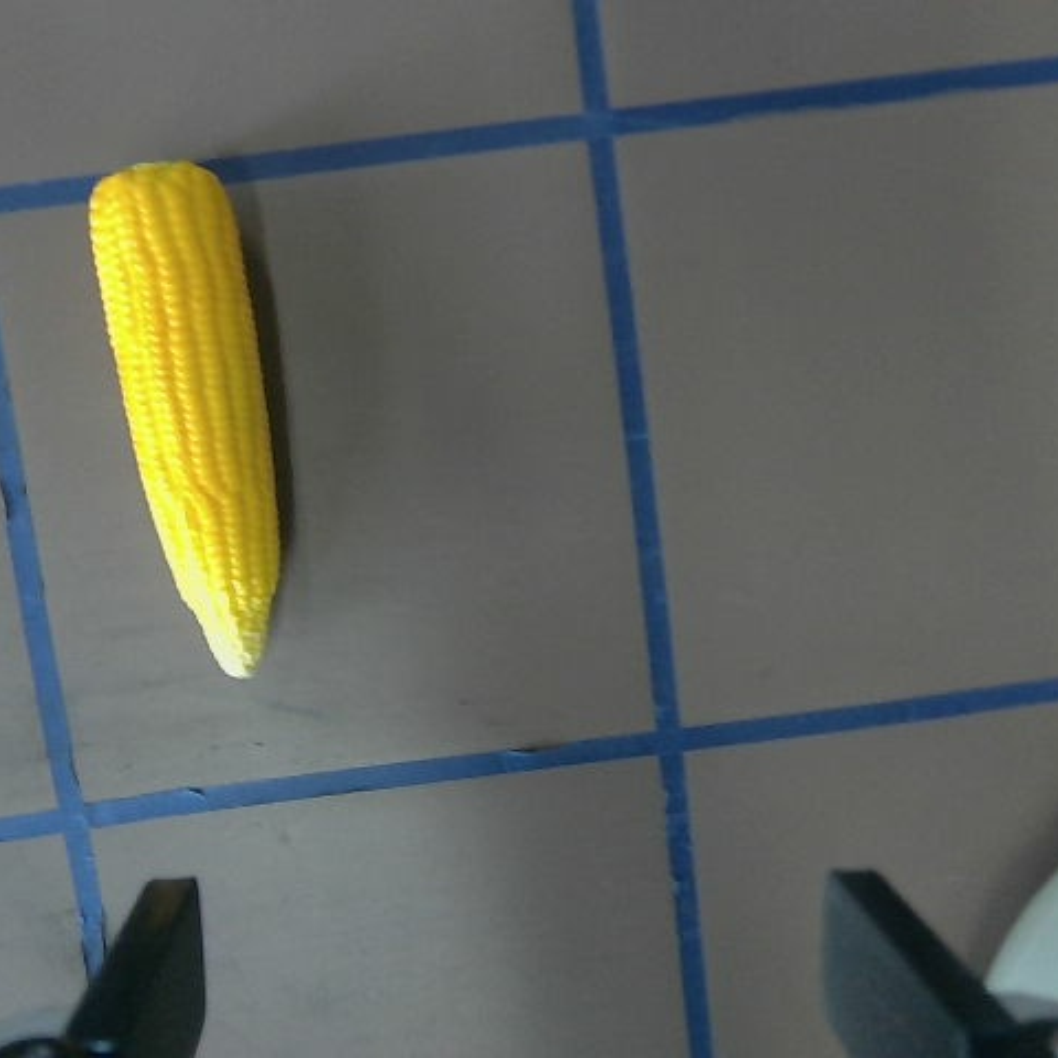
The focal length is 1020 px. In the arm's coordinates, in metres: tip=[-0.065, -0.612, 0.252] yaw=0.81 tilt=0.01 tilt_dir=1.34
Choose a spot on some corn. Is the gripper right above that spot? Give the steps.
Corn: pixel (166, 243)
Where the gripper would land: (450, 615)
Offset right in the picture ≈ -0.098 m
Offset up in the picture ≈ 0.139 m
Picture right, in the arm's axes = (cos(yaw), sin(yaw)) = (cos(0.81), sin(0.81)) = (0.689, 0.724)
Picture up, in the arm's axes = (-sin(yaw), cos(yaw)) = (-0.724, 0.689)
Move = offset right × picture right + offset up × picture up = -0.098 × (0.689, 0.724) + 0.139 × (-0.724, 0.689) = (-0.168, 0.025) m
Target = tip + move = (-0.065, -0.612) + (-0.168, 0.025) = (-0.233, -0.587) m
Length of the move = √((-0.168)² + 0.025²) = 0.170 m
Lined up (within 0.02 m)? 0.170 ≥ 0.02, so no
